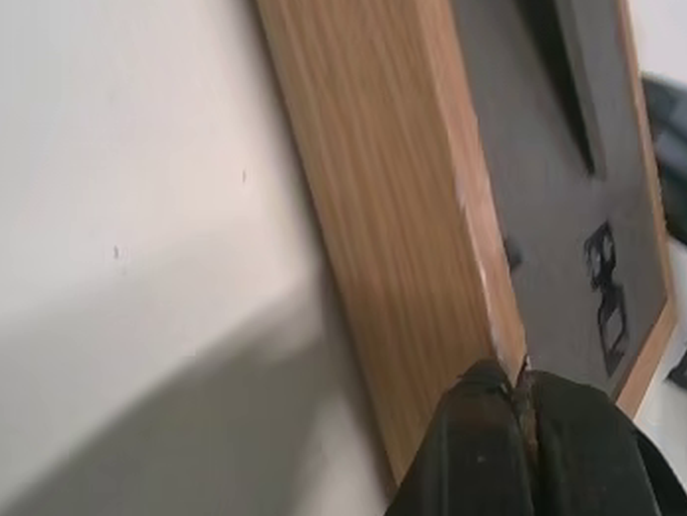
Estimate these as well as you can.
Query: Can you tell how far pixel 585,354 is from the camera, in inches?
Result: 5.7 inches.
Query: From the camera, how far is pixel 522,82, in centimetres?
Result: 12.9 centimetres.
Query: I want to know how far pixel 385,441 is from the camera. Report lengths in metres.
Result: 0.116 metres.
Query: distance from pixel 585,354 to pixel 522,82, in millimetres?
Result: 52 millimetres.
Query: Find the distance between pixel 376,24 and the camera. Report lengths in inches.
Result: 3.9 inches.
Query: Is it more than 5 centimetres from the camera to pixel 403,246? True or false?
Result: True.
